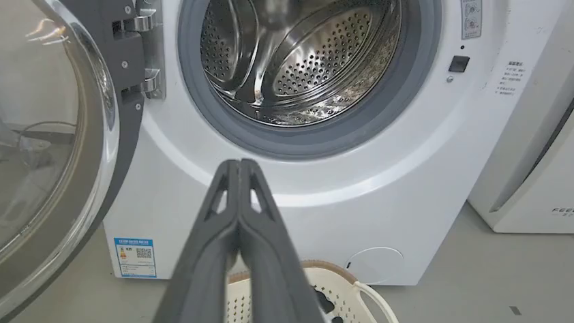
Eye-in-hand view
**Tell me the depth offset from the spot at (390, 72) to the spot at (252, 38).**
280 millimeters.

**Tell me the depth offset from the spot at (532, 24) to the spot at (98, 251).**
265 millimeters.

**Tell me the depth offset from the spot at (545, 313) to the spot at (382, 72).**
-227 millimeters.

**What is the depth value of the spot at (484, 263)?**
839 millimeters.

